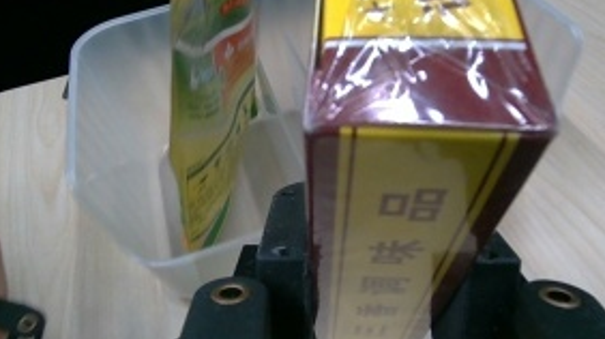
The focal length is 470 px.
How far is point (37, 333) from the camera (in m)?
0.160
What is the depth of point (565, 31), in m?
0.224
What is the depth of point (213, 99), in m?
0.176
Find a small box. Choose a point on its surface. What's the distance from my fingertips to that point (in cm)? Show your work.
Where the fingertips would meet: pixel (357, 220), depth: about 11.2 cm
Small box: pixel (419, 155), depth: about 4.8 cm
Forward = object depth - fingertip depth = 4.8 - 11.2 = -6.4 cm
Right of the fingertips: about 0.1 cm
Down from the fingertips: about -1.1 cm
Distance = sqrt(forward^2 + right^2 + down^2) = sqrt((-6.4)^2 + 0.1^2 + (-1.1)^2) = 6.5 cm
